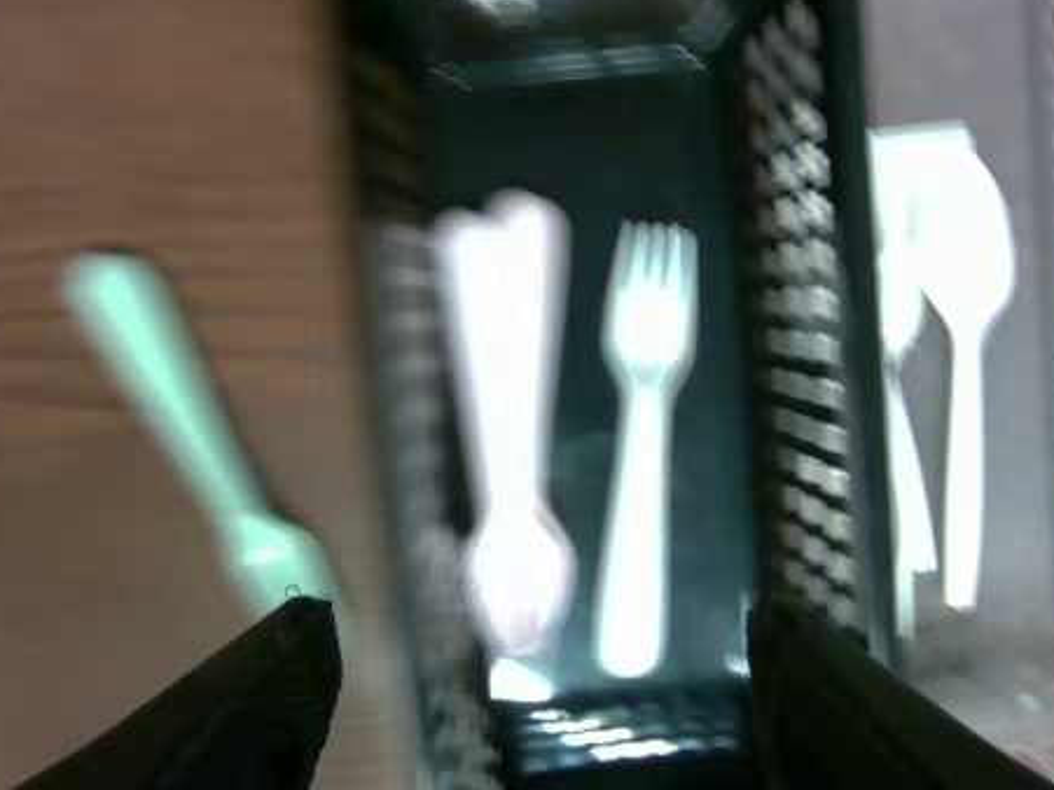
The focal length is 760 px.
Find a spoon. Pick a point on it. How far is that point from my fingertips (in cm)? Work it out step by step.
Where the fingertips would meet: at (524, 638), depth ≈ 9.5 cm
Spoon: at (961, 220), depth ≈ 26.9 cm
Forward = object depth - fingertip depth = 26.9 - 9.5 = 17.4 cm
Right of the fingertips ≈ 15.4 cm
Down from the fingertips ≈ -8.7 cm
Distance = sqrt(forward^2 + right^2 + down^2) = sqrt(17.4^2 + 15.4^2 + (-8.7)^2) = 24.8 cm
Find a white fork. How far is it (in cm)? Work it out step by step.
Location: (655, 267)
Edge pixels: (635, 677), (654, 226)
Apparent size = sqrt((654 - 635)^2 + (677 - 226)^2) = 451 px
Actual size ≈ 16.2 cm
Distance = focal length * actual size / apparent size = 760 * 16.2 / 451 = 27.3 cm
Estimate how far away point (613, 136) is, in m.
0.26
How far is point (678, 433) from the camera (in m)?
0.27
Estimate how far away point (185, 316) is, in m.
0.26
